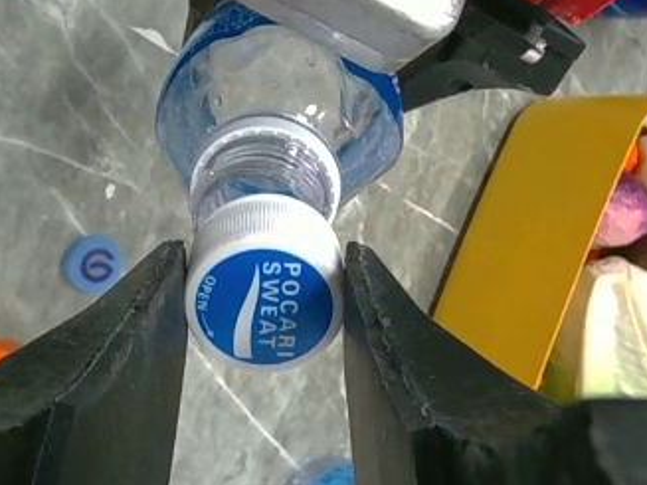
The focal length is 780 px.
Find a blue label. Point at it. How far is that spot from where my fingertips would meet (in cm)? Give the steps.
Where the fingertips would meet: at (263, 262), depth ≈ 14.9 cm
Blue label: at (262, 303), depth ≈ 13.6 cm
Ahead = object depth − fingertip depth = 13.6 − 14.9 = -1.3 cm
Right of the fingertips ≈ 0.0 cm
Down from the fingertips ≈ 0.6 cm
Total distance = √(ahead² + right² + down²) = √((-1.3)² + 0.0² + 0.6²) = 1.4 cm
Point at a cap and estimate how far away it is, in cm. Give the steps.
Location: (266, 260)
Opposite edges: (264, 194), (264, 367)
Apparent size = 367 − 194 = 173 px
True size ≈ 3.1 cm
Distance = focal length × true size / apparent size = 780 × 3.1 / 173 = 14.0 cm
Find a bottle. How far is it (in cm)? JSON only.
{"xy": [274, 129], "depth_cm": 16.3}
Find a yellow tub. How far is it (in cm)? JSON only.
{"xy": [525, 248], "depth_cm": 51.8}
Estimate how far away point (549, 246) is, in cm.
50.1
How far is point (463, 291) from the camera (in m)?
0.551
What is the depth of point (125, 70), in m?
0.425
